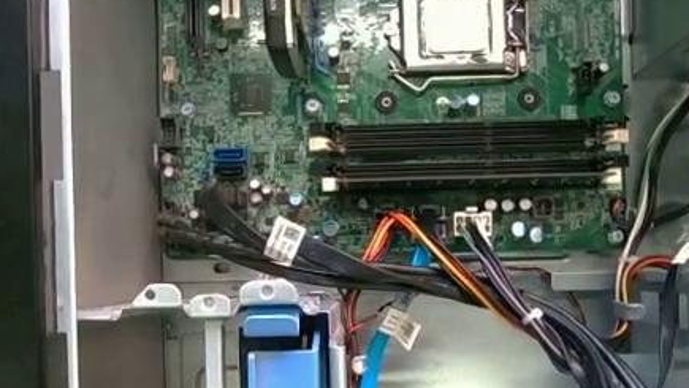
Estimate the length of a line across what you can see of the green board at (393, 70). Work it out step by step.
Actual size ~ 24.0 cm
Opposite edges: (163, 70), (621, 70)
Size in the image = 621 - 163 = 458 px
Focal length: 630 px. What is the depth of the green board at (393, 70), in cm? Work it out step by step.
Depth = focal length * actual size / size in the image = 630 * 24.0 / 458 = 33.0 cm
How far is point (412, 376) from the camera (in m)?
0.348
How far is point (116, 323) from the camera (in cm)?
27.5
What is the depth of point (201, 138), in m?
0.331
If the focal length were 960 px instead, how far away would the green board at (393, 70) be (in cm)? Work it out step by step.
Depth = focal length * actual size / size in the image = 960 * 24.0 / 458 = 50.3 cm
